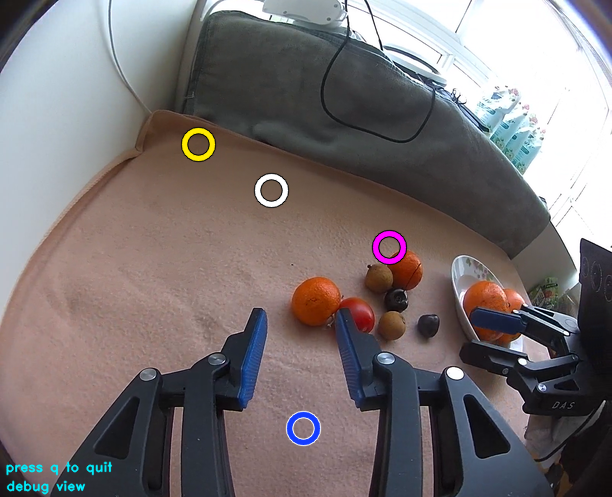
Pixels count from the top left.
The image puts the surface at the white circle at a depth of 26.3cm.
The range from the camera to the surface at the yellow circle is 26.9cm.
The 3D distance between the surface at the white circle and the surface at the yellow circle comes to 12.7cm.
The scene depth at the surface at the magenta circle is 27.3cm.
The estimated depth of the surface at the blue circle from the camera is 11.7cm.
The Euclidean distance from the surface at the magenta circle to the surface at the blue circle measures 22.3cm.
